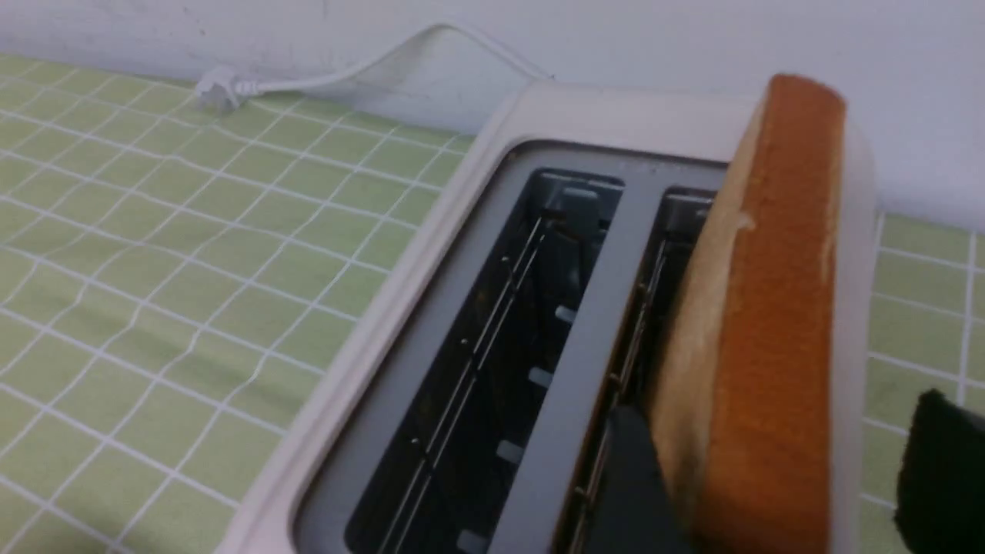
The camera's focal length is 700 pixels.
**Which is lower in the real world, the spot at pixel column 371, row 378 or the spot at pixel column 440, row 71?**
the spot at pixel column 440, row 71

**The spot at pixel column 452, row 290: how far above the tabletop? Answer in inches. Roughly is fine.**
7 inches

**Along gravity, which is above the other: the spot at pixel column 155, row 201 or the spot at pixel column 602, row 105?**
the spot at pixel column 602, row 105

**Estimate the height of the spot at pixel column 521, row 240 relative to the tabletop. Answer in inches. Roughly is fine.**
6 inches

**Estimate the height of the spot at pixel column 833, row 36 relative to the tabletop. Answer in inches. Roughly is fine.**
4 inches

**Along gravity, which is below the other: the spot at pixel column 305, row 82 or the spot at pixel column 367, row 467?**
the spot at pixel column 305, row 82

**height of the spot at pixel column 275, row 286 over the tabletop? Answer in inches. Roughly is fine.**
0 inches

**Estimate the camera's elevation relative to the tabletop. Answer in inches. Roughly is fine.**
12 inches

